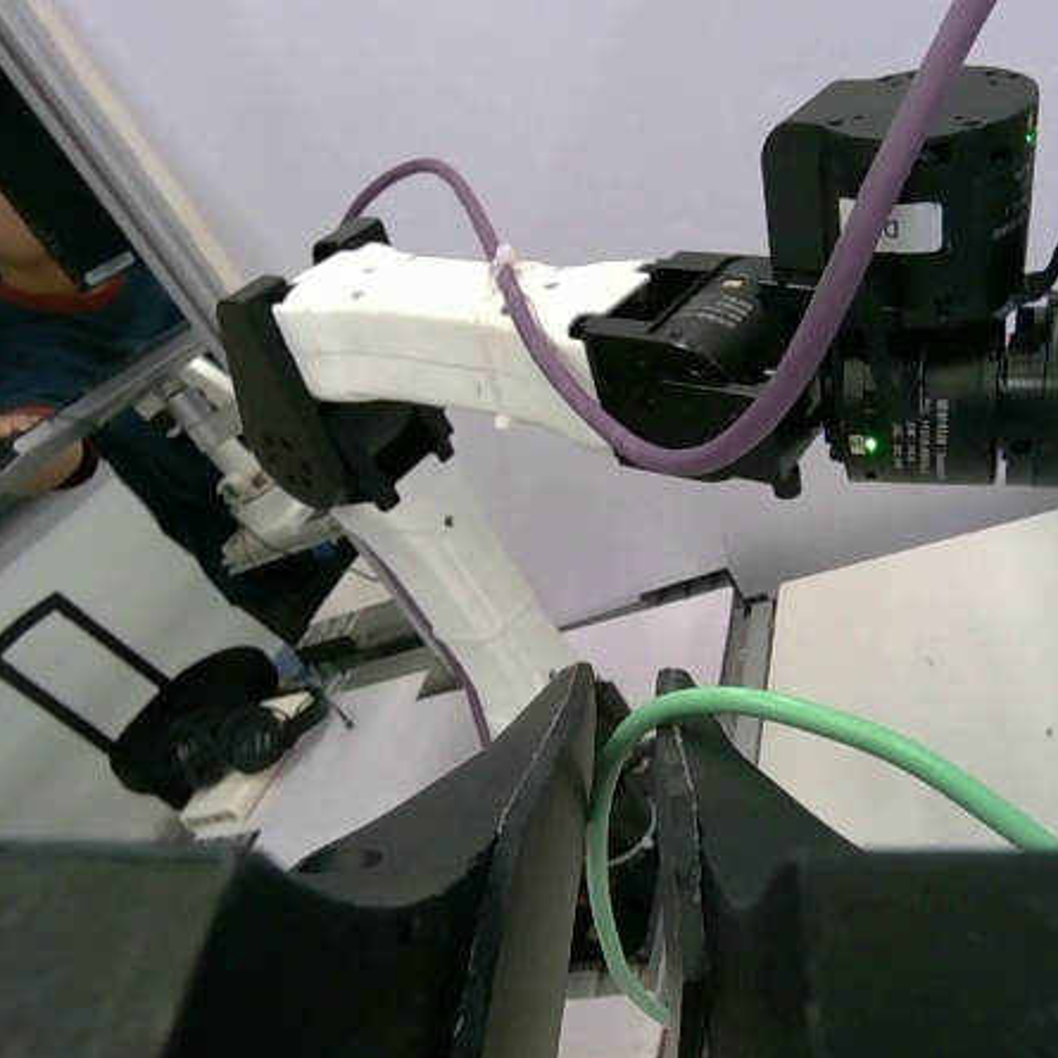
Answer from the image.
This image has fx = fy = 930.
The span of the headphones @ x=231, y=738 from edge to edge is 7cm.
The distance between the camera and the headphones @ x=231, y=738 comes out to 96cm.
